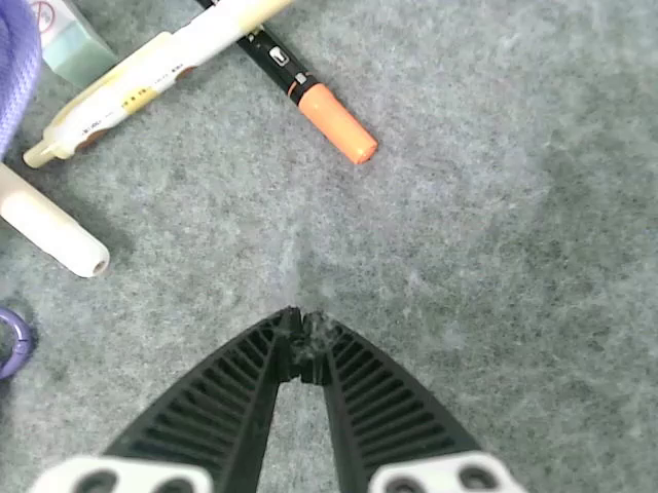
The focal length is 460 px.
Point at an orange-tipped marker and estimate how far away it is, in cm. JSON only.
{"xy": [332, 123], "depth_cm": 14.1}
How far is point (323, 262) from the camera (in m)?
0.14
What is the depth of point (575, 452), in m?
0.13
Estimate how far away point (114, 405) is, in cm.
13.7
